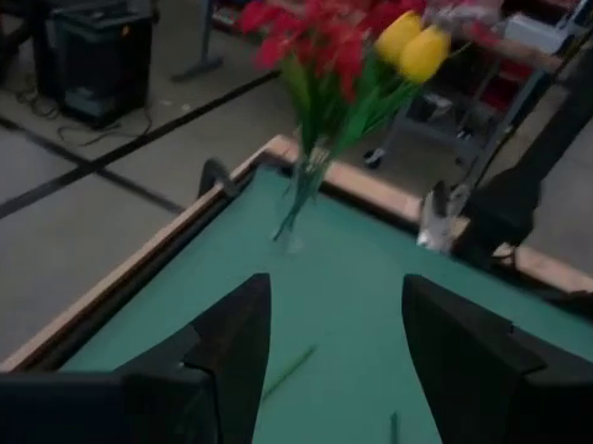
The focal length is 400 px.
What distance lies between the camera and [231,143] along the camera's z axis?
2.473 m

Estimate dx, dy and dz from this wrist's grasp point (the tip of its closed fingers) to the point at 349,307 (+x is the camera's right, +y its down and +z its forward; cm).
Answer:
(5.3, 8.7, 38.6)

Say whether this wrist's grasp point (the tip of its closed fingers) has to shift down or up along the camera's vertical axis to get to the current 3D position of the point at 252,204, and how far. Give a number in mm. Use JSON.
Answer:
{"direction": "up", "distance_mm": 47}

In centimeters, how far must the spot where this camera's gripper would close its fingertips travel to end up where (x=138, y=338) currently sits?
33.9

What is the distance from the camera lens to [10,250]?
1457 millimetres

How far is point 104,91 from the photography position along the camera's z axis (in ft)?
7.075

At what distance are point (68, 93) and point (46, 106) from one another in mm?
179

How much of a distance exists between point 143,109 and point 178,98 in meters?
0.321

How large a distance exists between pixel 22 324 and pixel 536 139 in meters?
1.456

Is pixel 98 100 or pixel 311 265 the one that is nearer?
pixel 311 265

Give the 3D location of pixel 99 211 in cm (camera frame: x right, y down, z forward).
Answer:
(-84.4, -4.5, 172.6)

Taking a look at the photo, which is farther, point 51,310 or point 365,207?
point 51,310

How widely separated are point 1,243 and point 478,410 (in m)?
1.789

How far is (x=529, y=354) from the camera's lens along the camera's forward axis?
0.205ft

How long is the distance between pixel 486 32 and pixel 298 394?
7.715ft

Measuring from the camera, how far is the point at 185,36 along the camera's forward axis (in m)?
3.712

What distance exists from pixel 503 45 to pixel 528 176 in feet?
6.446

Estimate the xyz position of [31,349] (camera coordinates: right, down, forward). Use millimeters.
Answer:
(-225, 109, 340)

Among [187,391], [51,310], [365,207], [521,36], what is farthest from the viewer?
[521,36]

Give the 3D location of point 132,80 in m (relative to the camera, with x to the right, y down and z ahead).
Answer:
(-0.948, -0.819, 2.334)

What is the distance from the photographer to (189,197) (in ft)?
6.415

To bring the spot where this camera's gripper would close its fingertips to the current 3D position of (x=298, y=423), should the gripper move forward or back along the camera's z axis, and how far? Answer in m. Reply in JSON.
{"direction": "forward", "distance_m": 0.259}

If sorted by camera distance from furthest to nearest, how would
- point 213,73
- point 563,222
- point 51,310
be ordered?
point 213,73
point 563,222
point 51,310

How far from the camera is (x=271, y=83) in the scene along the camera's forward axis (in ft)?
11.364

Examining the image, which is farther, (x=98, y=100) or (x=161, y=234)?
(x=98, y=100)

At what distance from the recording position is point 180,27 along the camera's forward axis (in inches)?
151.99

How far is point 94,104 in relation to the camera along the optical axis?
215.6 cm
